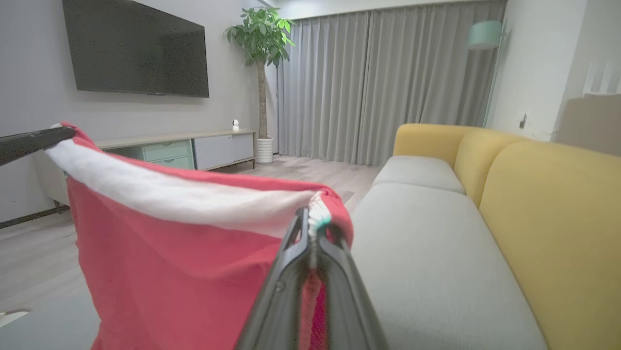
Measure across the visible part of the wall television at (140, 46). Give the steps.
Actual size ≈ 120.0 cm
Opposite edges: (69, 43), (205, 50)
Apparent size = √((205 − 69)² + (50 − 43)²) = 136 px
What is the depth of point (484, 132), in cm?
169.0
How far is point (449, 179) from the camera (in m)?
1.606
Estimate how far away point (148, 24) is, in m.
1.966
